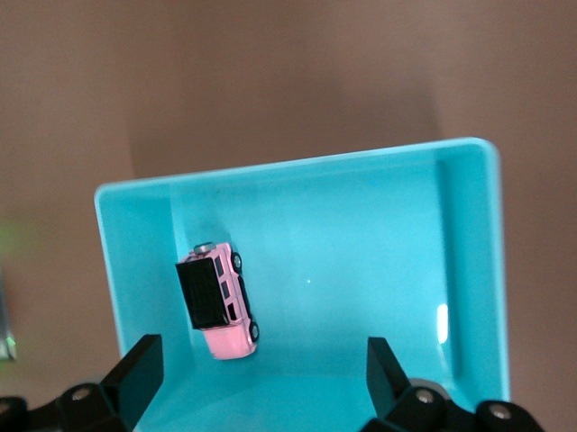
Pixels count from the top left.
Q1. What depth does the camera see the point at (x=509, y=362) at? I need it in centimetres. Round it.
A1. 34

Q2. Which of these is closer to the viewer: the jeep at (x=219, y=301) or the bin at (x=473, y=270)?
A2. bin

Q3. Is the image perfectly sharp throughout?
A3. No, the image is somewhat soft, and the brown background appears blurred.

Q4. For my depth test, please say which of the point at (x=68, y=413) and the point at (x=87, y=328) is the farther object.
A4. point at (x=87, y=328)

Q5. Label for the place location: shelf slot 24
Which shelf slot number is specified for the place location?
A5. Slot 24

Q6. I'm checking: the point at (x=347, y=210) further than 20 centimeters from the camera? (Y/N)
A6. Y

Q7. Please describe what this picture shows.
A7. The picture shows a pink toy vehicle with a black roof inside a turquoise plastic bin on a brown surface, with two black gripper fingers at the lower edge.

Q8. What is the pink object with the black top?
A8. It is a toy car styled like a jeep.

